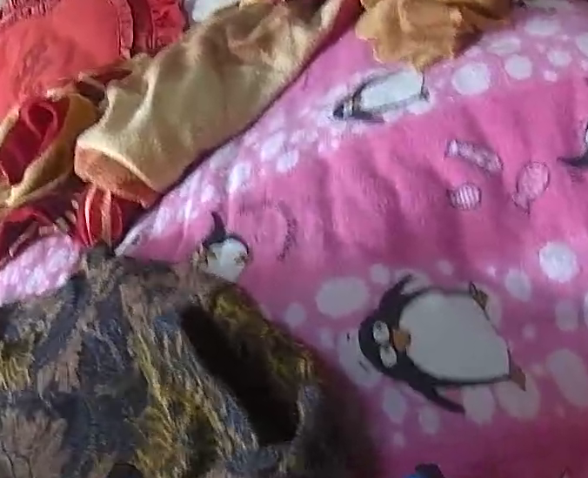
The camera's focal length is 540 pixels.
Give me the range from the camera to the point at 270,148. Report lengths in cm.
~28.0 cm.
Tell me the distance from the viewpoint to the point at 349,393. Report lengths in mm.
~175 mm.
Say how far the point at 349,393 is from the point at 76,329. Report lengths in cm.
~17.1 cm.
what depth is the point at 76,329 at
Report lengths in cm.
~27.5 cm.
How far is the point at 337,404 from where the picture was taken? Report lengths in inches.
~6.8 in.
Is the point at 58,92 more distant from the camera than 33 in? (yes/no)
No.
